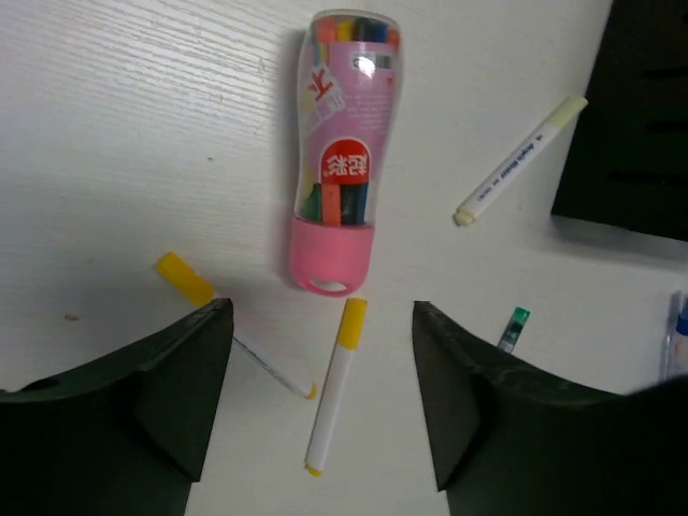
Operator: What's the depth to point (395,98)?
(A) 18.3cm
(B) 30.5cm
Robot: A
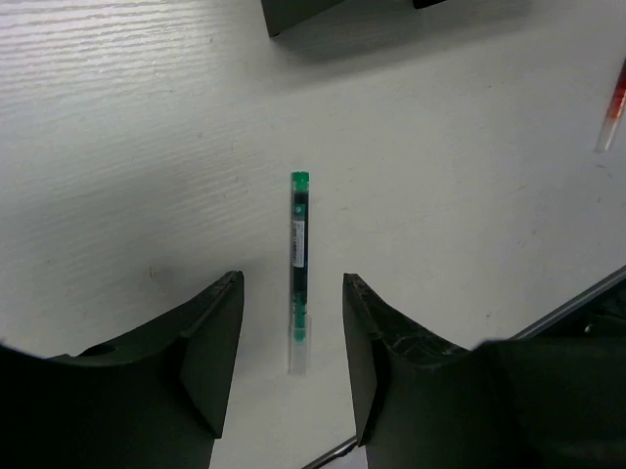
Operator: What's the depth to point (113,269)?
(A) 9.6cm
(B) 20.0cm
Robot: B
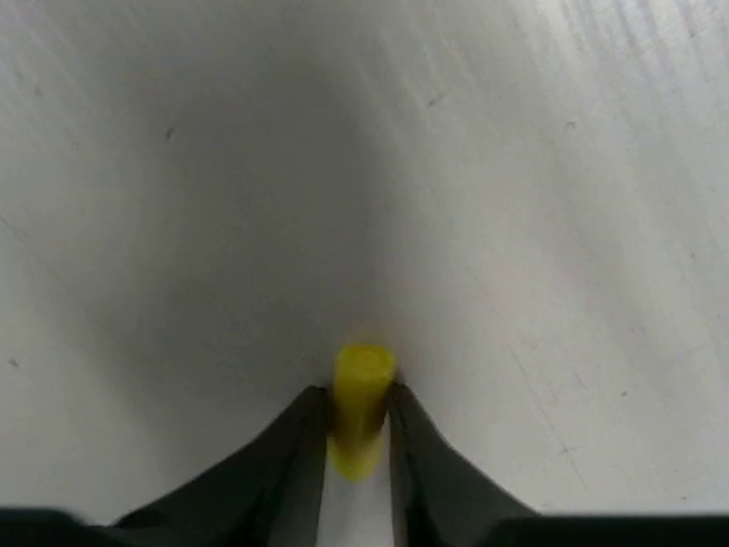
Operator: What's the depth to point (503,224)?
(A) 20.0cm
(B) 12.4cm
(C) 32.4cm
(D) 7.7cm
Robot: B
